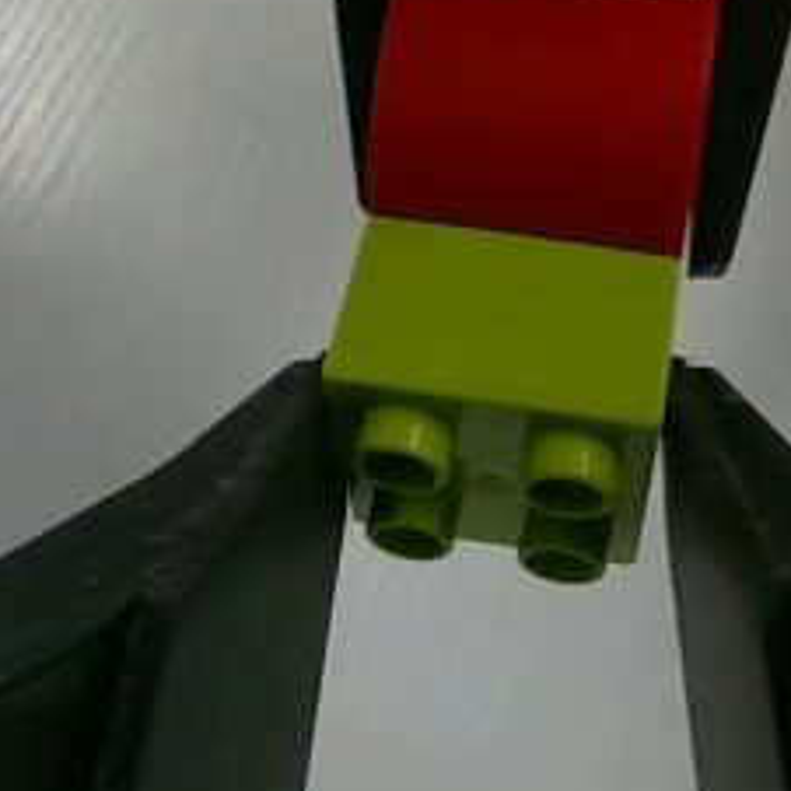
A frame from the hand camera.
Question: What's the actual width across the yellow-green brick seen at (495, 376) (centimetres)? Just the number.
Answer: 3.1

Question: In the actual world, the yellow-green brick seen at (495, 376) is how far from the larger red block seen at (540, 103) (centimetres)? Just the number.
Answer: 2.6

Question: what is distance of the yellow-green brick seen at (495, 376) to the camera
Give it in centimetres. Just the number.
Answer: 12.7

